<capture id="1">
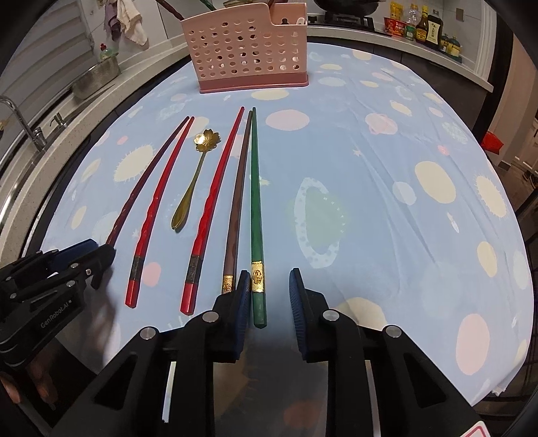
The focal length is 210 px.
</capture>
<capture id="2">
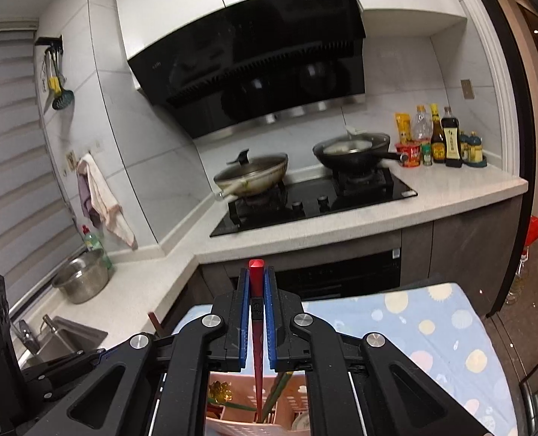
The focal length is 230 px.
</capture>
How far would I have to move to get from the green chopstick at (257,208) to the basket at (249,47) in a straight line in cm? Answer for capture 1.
25
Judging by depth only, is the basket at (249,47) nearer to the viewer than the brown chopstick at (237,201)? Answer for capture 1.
no
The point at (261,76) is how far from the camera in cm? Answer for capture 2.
86
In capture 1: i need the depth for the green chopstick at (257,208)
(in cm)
15
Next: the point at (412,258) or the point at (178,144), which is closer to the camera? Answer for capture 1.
point at (412,258)
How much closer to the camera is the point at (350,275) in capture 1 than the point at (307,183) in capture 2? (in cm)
96
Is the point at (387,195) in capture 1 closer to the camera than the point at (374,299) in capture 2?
yes
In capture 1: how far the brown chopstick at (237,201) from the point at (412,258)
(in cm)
14
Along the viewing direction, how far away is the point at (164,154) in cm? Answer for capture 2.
91
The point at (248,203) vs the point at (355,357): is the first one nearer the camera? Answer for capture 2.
no
